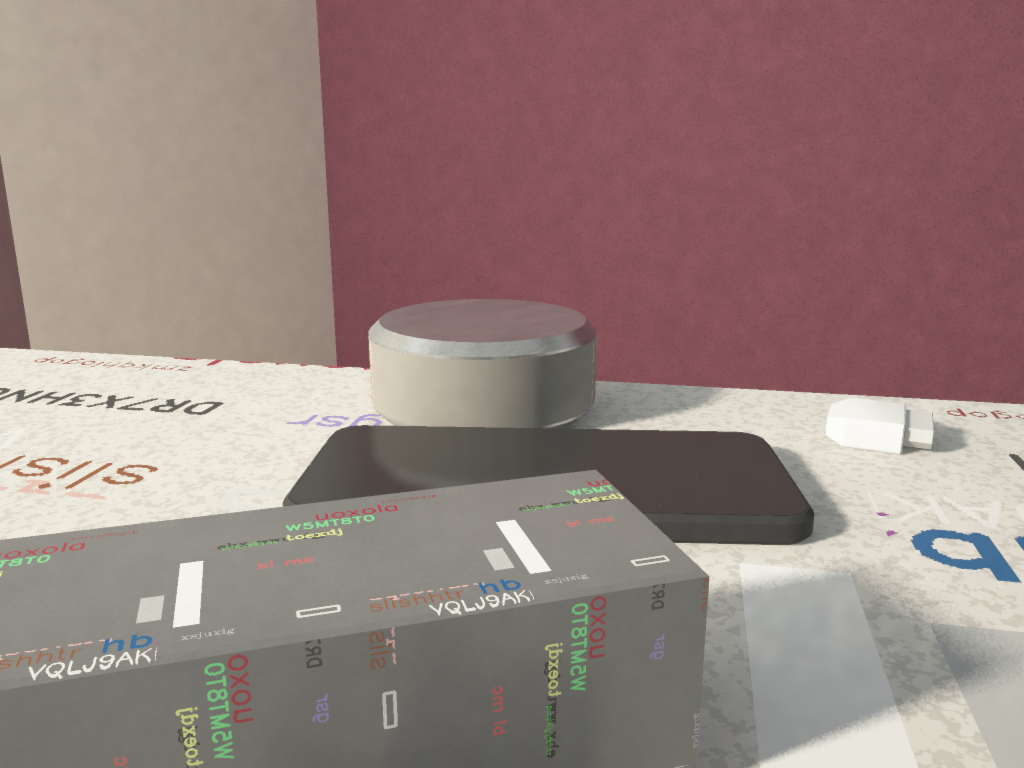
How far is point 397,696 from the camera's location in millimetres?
122

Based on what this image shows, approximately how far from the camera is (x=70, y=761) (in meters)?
0.110

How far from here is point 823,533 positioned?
0.233m

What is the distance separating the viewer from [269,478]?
26.9 cm

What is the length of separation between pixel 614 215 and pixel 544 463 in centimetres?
252.2

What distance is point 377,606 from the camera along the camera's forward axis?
0.400 feet

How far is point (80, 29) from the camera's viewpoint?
7.647ft

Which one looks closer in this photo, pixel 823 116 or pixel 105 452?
pixel 105 452

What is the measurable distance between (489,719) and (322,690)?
0.025m

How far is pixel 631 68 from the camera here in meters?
2.564

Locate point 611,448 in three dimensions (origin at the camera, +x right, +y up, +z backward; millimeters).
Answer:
(31, -20, -271)

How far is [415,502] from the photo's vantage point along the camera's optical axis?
0.156 m

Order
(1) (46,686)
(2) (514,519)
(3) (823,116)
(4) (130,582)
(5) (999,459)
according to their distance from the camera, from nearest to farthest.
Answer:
(1) (46,686), (4) (130,582), (2) (514,519), (5) (999,459), (3) (823,116)

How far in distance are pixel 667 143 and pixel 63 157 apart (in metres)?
1.671

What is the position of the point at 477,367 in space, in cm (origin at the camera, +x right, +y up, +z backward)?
(-1.1, 0.5, -28.9)

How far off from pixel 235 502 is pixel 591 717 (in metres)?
0.151

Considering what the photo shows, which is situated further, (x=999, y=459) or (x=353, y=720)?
(x=999, y=459)
